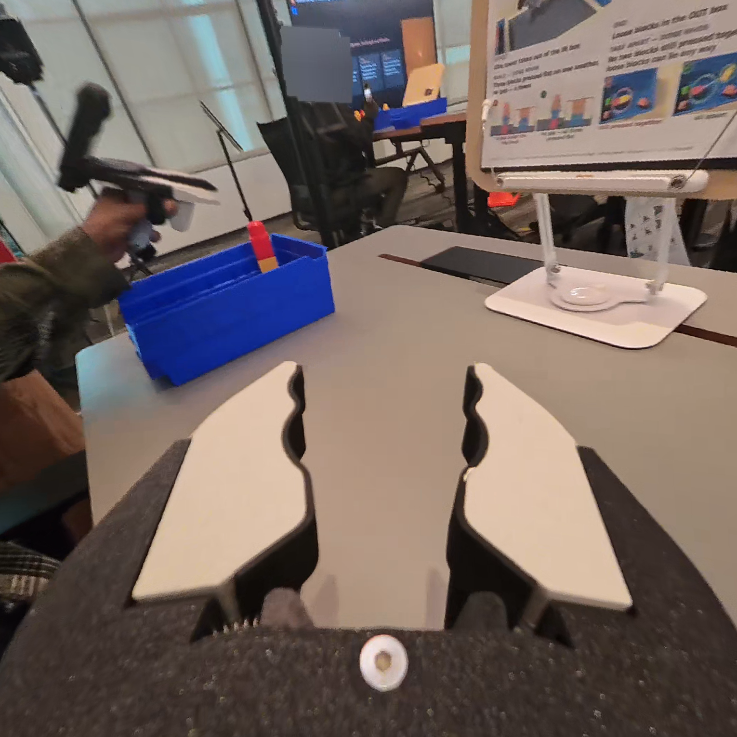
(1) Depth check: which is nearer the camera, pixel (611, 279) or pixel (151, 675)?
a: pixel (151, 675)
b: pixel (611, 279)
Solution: a: pixel (151, 675)
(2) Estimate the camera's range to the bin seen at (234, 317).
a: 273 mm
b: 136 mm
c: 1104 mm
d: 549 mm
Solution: d: 549 mm
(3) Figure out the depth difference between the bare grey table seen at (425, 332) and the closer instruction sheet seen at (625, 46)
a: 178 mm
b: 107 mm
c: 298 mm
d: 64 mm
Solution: a: 178 mm
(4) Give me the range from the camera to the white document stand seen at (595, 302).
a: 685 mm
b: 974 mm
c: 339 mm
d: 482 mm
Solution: d: 482 mm
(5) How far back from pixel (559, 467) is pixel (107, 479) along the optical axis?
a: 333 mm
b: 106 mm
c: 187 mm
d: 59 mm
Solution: a: 333 mm
